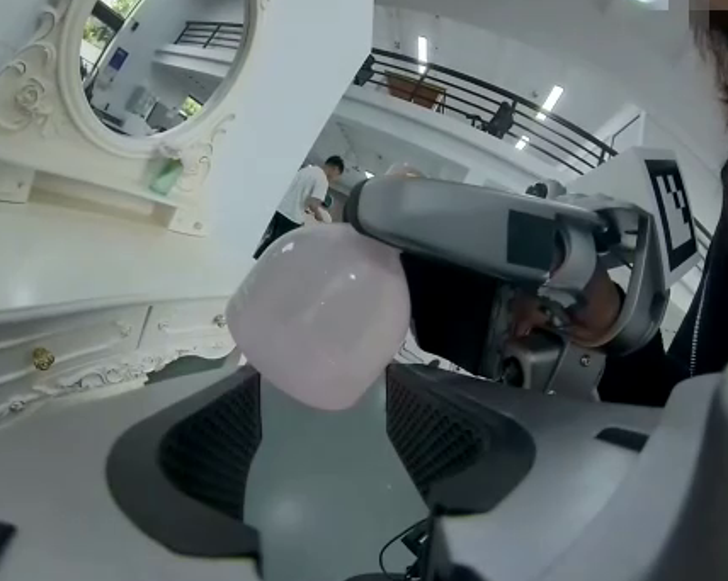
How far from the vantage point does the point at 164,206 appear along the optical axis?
557 millimetres

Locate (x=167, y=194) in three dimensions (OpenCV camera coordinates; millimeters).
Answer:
(-538, -245, 549)

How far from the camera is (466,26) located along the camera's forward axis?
2880 mm

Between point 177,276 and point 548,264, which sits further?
point 177,276

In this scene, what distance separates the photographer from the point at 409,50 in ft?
12.441

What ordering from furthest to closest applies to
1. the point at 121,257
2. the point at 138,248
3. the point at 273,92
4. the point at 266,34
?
the point at 273,92
the point at 266,34
the point at 138,248
the point at 121,257

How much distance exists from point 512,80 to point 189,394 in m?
5.931

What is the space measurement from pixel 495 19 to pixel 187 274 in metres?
5.294

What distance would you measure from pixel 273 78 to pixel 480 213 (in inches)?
38.51

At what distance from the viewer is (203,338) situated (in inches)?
21.80

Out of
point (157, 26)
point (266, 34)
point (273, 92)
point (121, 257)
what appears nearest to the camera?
point (121, 257)

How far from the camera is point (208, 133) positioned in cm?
59.4

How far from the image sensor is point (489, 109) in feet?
9.359

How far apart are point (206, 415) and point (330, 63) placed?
4.345 feet

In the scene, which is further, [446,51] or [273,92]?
[446,51]

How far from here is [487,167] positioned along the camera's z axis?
2.547 m

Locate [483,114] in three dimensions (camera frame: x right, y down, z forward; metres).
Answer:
(1.761, -2.364, 2.915)

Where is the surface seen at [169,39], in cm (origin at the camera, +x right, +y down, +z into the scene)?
(-392.3, -494.3, 272.1)

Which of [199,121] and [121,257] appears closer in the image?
[121,257]

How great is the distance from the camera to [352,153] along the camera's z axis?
4.566 m

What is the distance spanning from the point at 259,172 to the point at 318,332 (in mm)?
1068

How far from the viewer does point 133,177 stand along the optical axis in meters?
0.473

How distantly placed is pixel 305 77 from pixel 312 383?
115.7 centimetres
